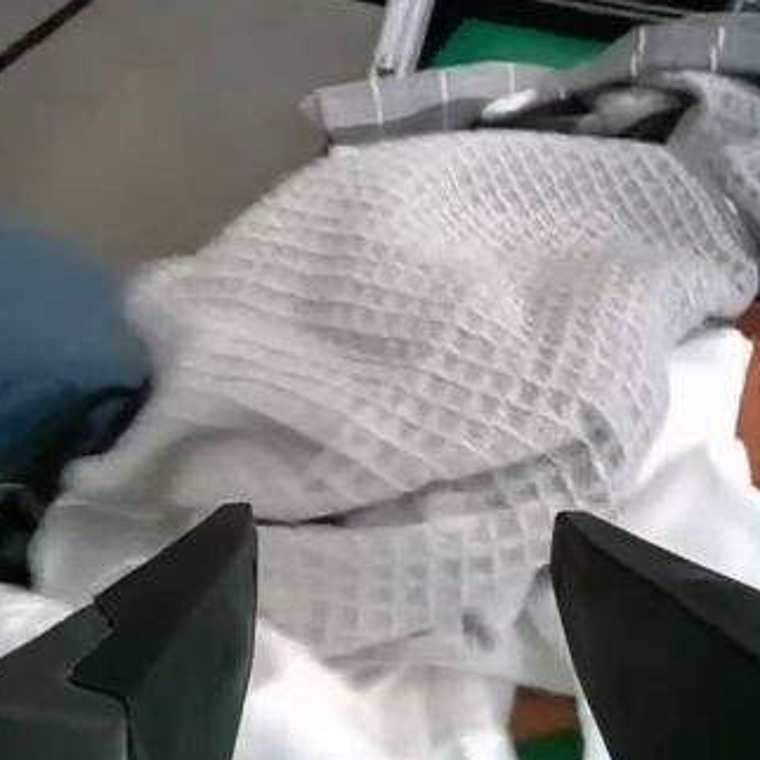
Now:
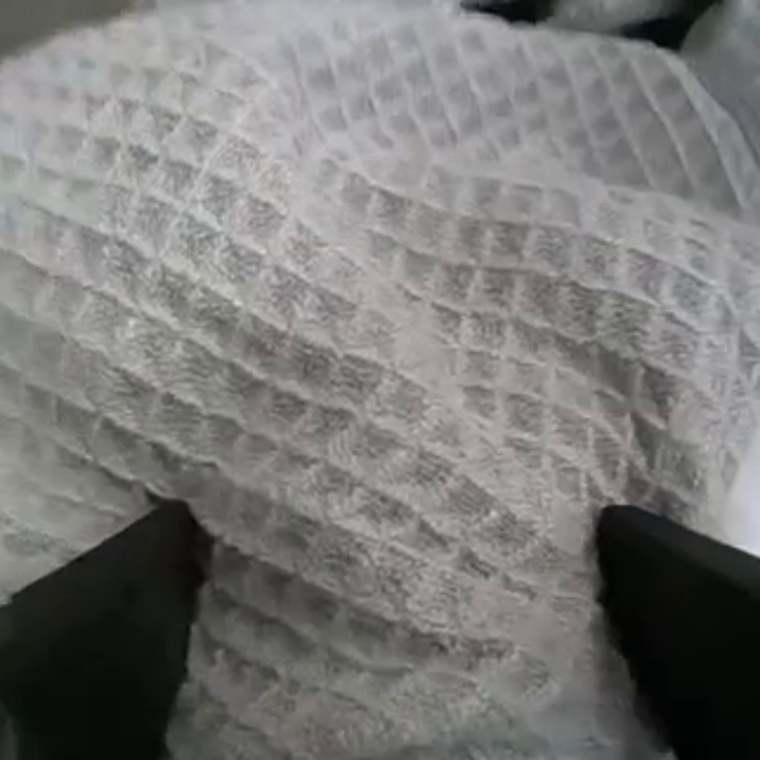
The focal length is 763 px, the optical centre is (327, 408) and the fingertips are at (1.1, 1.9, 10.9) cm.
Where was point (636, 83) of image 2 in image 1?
[644, 166]
